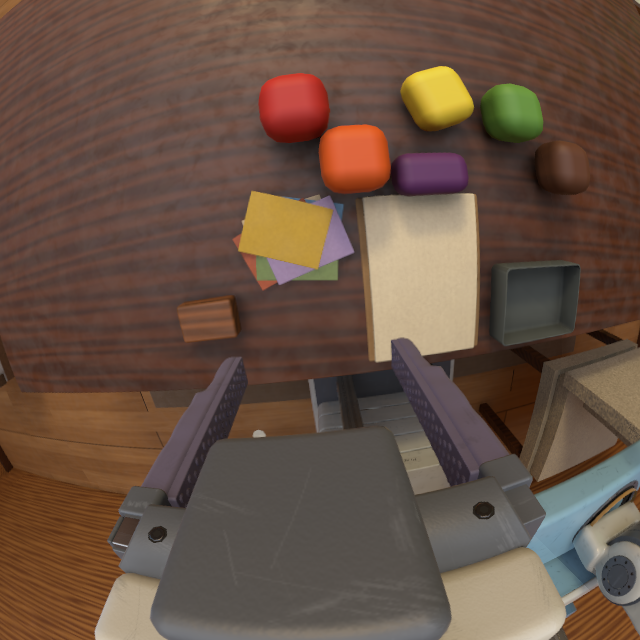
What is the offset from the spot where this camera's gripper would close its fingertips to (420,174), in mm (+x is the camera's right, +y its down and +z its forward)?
(132, -212, 189)

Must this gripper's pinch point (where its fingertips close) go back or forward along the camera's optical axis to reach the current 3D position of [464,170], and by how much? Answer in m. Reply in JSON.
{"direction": "forward", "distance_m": 0.188}

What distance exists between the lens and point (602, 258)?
0.448 meters

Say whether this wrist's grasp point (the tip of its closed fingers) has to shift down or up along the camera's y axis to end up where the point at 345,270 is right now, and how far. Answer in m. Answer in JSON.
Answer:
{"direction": "up", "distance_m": 0.097}

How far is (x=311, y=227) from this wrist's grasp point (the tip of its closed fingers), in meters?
0.298

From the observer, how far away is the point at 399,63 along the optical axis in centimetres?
35.2

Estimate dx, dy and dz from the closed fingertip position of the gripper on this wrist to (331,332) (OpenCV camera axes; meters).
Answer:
(0.019, -0.003, 0.317)

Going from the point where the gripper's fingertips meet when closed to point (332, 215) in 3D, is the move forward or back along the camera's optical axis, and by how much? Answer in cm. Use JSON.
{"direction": "forward", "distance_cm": 25.3}

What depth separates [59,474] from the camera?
1616 millimetres

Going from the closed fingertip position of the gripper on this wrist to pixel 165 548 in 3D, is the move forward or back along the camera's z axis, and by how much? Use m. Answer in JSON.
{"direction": "back", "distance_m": 0.122}

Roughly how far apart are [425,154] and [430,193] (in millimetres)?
55

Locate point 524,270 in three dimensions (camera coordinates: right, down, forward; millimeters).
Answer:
(357, -87, 453)

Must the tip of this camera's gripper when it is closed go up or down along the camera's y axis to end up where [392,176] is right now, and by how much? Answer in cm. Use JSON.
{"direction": "up", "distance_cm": 22.1}

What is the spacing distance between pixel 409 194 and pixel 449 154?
3.30 inches

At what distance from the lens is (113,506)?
4.931 ft

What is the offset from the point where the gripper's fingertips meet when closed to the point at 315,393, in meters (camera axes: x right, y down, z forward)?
(-0.015, 0.247, 0.944)

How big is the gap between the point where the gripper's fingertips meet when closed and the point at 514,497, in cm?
12.3

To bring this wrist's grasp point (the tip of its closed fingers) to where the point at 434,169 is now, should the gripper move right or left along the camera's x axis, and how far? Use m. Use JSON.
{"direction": "right", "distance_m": 0.152}

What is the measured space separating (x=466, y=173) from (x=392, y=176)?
0.345 feet

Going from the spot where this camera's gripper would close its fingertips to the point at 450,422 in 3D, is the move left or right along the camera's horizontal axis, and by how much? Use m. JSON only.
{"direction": "right", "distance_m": 0.044}
